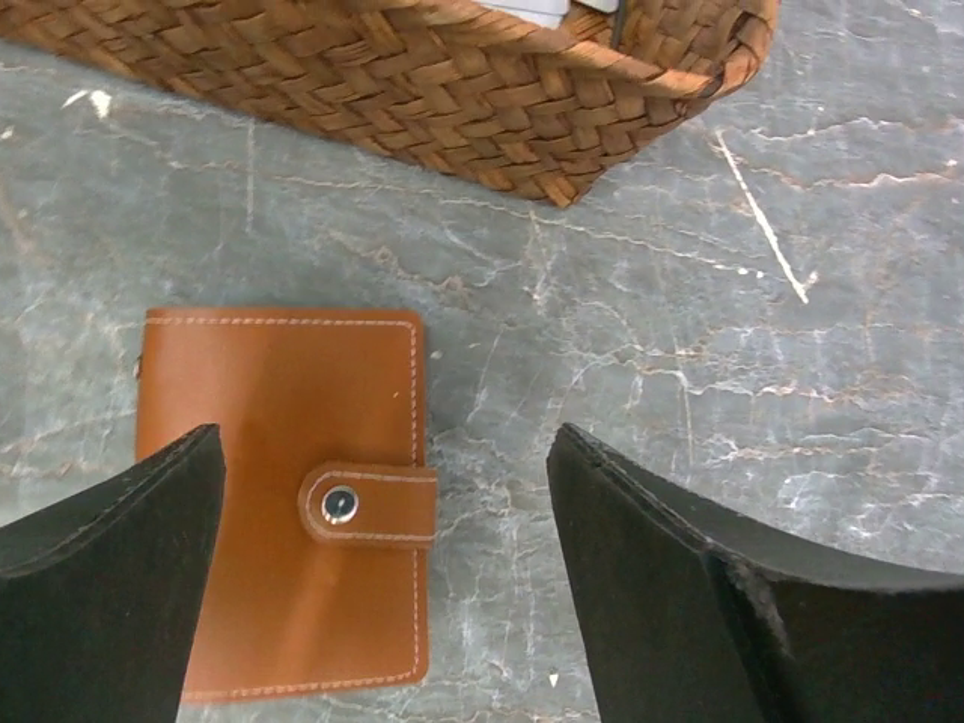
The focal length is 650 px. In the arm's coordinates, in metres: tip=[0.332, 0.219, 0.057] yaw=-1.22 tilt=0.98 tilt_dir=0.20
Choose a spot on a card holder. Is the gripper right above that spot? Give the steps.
Card holder: at (300, 377)
Spot straight below the gripper: (364, 432)
Error right in the image: about -0.018 m
Error up in the image: about 0.016 m
Image right, in the arm's axes = (cos(yaw), sin(yaw)) = (cos(-1.22), sin(-1.22)) = (0.344, -0.939)
Image up, in the arm's axes = (-sin(yaw), cos(yaw)) = (0.939, 0.344)
Move = error right * image right + error up * image up = -0.018 * (0.344, -0.939) + 0.016 * (0.939, 0.344) = (0.009, 0.022) m
Target = tip + move = (0.332, 0.219) + (0.009, 0.022) = (0.341, 0.241) m
Length of the move = sqrt(0.009^2 + 0.022^2) = 0.024 m
Lined up (within 0.02 m)? 0.024 >= 0.02, so no
